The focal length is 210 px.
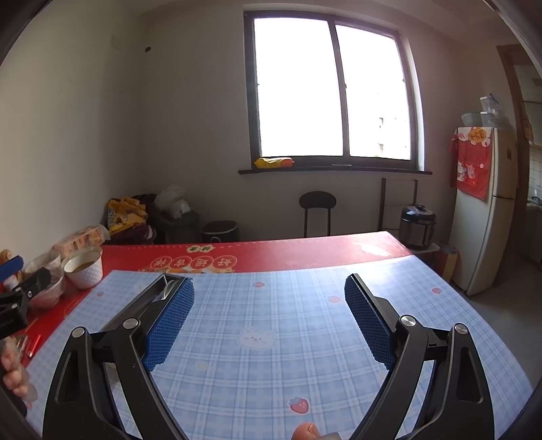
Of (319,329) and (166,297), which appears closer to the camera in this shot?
(166,297)

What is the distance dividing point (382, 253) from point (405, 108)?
1593mm

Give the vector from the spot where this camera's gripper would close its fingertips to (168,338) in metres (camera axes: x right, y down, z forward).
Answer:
(-0.044, 0.014, -0.054)

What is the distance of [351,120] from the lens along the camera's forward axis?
1.39m

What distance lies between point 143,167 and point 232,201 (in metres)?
0.74

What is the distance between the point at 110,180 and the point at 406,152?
2.26 meters

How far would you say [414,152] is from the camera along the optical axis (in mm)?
1423

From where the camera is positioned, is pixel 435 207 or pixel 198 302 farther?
pixel 435 207

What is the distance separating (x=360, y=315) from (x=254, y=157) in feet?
4.62

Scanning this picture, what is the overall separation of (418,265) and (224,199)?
1223mm

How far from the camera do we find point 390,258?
0.55 meters

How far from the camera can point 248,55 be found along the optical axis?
115.6 centimetres

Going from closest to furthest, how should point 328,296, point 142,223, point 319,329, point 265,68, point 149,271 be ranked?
point 319,329 → point 328,296 → point 149,271 → point 142,223 → point 265,68

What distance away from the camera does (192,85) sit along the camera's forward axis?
1.17 m

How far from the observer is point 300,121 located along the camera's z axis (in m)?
1.40

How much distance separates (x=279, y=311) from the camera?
15.74 inches

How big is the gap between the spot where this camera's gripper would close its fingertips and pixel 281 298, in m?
0.34

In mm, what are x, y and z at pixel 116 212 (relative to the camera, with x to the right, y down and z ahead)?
(-874, -75, 981)

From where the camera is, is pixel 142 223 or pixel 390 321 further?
pixel 142 223

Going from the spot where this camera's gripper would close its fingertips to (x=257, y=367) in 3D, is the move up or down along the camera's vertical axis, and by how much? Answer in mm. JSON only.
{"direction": "down", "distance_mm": 186}

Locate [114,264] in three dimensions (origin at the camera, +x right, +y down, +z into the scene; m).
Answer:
(-0.547, 0.143, 0.594)

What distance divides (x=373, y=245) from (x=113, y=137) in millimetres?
1520

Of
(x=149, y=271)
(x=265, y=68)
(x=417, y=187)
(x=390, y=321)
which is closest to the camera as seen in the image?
(x=390, y=321)

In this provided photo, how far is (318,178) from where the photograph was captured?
4.544ft

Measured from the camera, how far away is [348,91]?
1.31 m

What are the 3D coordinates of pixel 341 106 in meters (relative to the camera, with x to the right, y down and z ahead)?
(0.571, -0.908, 1.342)

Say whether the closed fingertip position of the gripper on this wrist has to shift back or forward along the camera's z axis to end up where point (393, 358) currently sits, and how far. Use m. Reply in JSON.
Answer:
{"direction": "back", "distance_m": 0.076}
